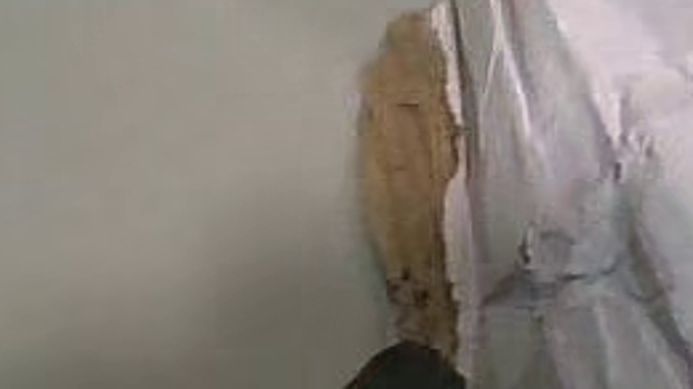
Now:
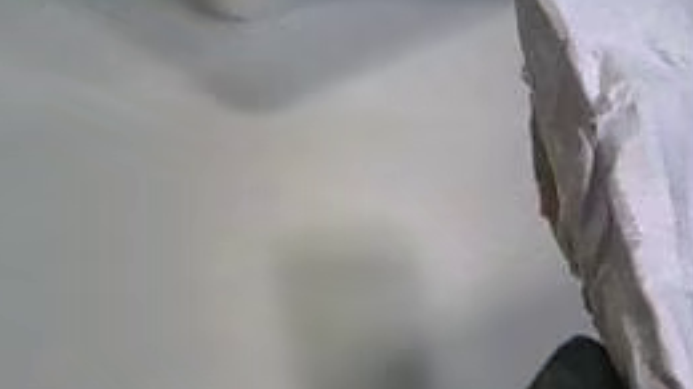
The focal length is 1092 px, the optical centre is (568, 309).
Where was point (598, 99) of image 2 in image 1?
moved
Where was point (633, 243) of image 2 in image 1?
moved
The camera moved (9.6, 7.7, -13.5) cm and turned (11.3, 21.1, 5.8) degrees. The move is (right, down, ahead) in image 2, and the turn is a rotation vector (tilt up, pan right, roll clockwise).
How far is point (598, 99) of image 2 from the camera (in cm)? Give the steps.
Same point in image 1: it moved, so can't triangulate
Depth: about 8.7 cm
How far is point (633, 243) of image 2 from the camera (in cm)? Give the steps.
Same point in image 1: it moved, so can't triangulate
Depth: about 8.1 cm
